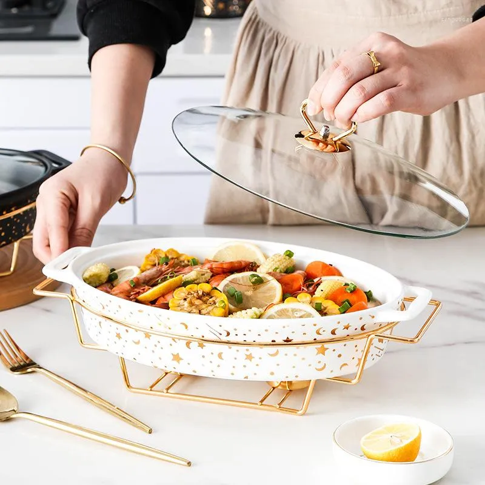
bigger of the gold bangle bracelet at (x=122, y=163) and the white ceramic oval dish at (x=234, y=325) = The white ceramic oval dish
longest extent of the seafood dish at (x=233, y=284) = 272 millimetres
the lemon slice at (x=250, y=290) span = 59 millimetres
